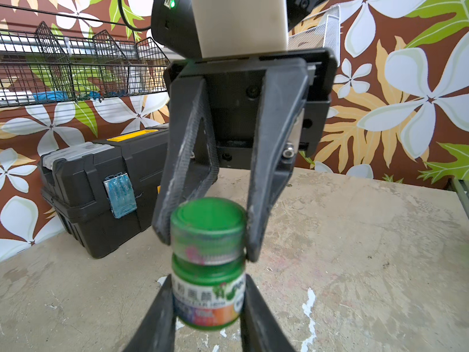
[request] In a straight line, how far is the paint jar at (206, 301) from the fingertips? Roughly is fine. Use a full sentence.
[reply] The gap between the jaw tips and the paint jar at (206, 301) is about 3cm.
